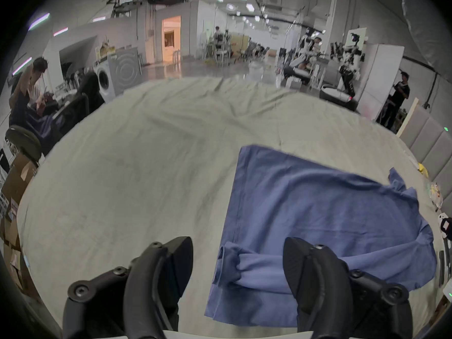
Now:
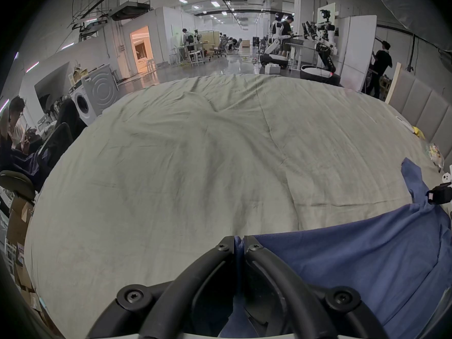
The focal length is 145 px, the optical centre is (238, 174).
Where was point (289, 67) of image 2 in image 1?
[310, 84]
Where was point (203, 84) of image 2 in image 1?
[226, 87]
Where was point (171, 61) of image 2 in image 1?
[197, 55]
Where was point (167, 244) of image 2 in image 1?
[171, 228]
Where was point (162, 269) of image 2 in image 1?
hidden
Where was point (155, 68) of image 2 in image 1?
[180, 59]
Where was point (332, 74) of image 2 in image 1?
[350, 99]
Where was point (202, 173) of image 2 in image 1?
[214, 171]
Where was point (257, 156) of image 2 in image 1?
[266, 165]
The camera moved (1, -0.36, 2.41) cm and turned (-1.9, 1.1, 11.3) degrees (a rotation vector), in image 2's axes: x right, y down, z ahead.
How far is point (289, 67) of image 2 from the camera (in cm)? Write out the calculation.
Match in image 1: (310, 84)
Lens distortion: too large to triangulate
Depth ~ 292.2 cm
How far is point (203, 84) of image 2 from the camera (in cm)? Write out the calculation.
Match in image 1: (226, 87)
Lens distortion: too large to triangulate
Depth ~ 55.5 cm
